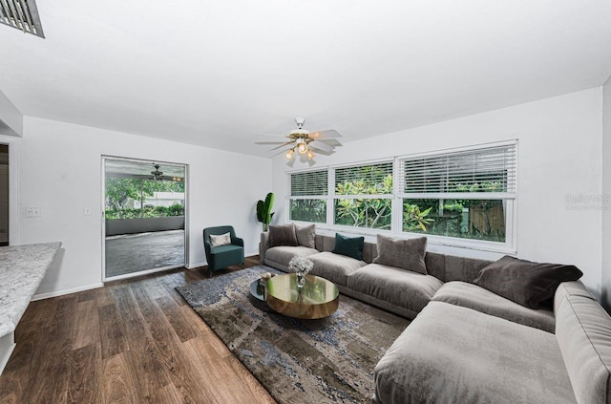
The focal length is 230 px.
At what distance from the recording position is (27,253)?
7.45 ft

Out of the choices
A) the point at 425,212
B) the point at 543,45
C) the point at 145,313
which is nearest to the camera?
the point at 543,45

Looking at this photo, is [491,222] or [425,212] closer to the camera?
[491,222]

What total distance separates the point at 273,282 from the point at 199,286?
1.39 metres

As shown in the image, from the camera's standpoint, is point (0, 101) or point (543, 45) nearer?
point (543, 45)

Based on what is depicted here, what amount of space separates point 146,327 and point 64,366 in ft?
2.08

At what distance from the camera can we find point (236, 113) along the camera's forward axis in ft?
9.37

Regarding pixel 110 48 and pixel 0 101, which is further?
pixel 0 101

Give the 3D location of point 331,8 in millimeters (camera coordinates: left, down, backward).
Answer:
(-147, -1085, -1287)

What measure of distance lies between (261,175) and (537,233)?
497 centimetres

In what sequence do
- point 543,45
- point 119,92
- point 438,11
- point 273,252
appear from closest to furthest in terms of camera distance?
1. point 438,11
2. point 543,45
3. point 119,92
4. point 273,252

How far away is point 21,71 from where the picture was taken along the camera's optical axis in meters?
1.92

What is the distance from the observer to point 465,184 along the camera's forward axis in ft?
10.2

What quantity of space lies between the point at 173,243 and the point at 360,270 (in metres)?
5.98

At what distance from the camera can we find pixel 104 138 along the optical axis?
3594mm

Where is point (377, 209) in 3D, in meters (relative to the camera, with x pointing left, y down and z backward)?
(-1.27, 0.13, -4.05)

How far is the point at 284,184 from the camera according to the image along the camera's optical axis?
18.6 feet

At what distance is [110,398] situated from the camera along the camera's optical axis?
5.18 ft

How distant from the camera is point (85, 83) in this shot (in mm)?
2135

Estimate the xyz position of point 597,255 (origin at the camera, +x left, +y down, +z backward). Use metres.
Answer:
(-2.82, 0.52, -2.22)

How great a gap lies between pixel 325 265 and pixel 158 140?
11.9 feet

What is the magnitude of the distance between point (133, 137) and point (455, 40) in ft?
14.9

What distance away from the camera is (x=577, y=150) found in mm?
2301
